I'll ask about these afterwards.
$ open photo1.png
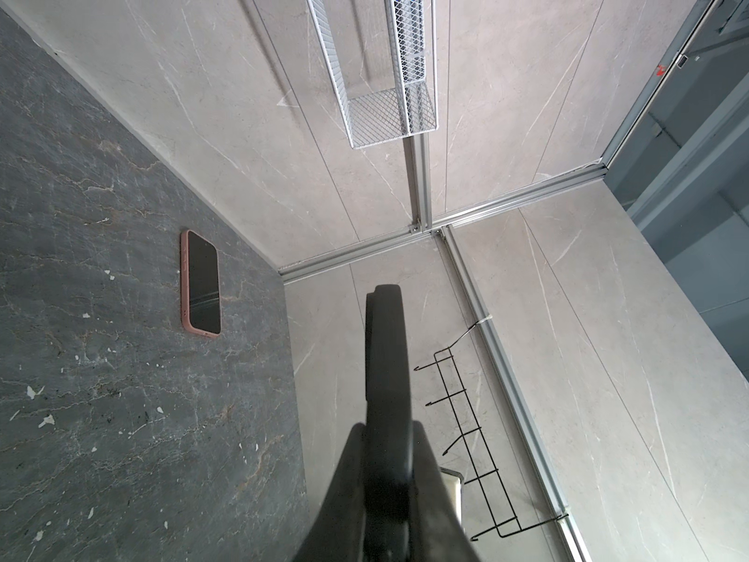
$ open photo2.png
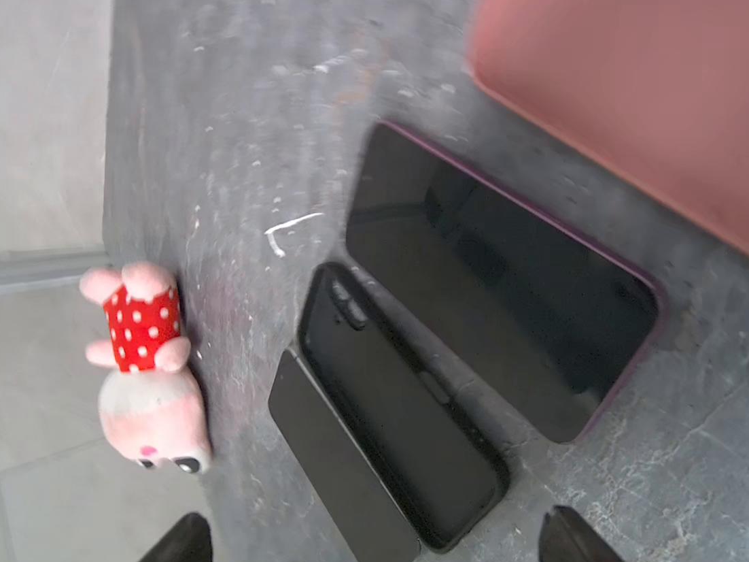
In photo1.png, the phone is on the left.
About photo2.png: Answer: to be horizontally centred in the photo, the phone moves left.
